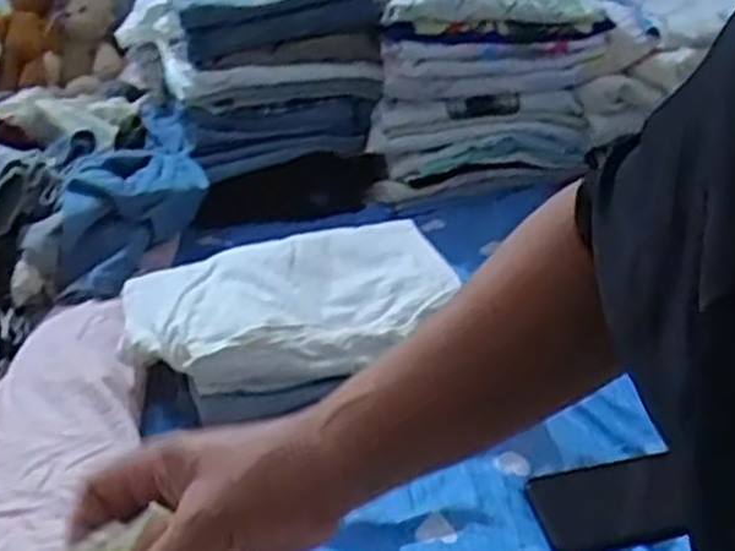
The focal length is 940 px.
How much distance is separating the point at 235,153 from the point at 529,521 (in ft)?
2.155

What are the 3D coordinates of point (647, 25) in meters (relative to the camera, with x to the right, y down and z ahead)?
(0.357, -0.320, 1.207)

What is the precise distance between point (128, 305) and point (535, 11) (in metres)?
0.623

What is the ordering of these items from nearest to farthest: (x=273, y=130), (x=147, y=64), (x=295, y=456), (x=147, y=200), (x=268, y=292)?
(x=295, y=456) < (x=268, y=292) < (x=147, y=200) < (x=273, y=130) < (x=147, y=64)

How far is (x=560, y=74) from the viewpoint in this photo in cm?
118.4

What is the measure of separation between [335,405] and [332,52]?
0.840 meters

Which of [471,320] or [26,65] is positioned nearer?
[471,320]

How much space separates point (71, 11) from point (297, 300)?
1.083m

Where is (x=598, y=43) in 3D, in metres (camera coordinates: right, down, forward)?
(0.287, -0.289, 1.174)

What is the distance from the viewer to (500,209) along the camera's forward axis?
1.242 metres

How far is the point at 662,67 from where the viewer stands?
46.24 inches

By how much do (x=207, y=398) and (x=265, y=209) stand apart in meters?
0.455

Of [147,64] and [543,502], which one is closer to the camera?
[543,502]

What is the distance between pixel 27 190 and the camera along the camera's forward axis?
3.475ft

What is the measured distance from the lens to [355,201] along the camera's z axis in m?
1.235

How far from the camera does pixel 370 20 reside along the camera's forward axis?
118.5cm

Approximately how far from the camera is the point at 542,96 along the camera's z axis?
1.194 metres

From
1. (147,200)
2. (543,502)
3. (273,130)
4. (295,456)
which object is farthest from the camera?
(273,130)

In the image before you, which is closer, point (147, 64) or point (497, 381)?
point (497, 381)

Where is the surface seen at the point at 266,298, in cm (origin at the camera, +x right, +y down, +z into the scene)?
(-9.5, 2.1, 87.7)

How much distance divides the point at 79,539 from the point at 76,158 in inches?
32.43

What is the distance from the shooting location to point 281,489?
1.272 ft

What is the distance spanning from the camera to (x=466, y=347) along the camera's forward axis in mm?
426
